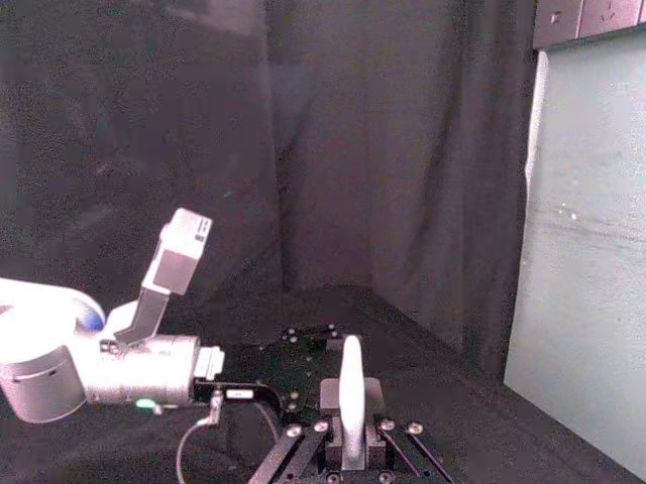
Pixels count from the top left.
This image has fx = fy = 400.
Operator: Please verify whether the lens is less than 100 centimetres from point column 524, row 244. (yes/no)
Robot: yes
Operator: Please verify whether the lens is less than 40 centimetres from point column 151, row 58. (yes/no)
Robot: no
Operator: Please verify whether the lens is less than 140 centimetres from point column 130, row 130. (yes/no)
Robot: yes
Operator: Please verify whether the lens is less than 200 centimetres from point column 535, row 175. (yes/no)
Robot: yes
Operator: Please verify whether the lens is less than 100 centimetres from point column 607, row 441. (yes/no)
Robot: yes
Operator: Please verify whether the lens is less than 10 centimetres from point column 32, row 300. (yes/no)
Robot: no
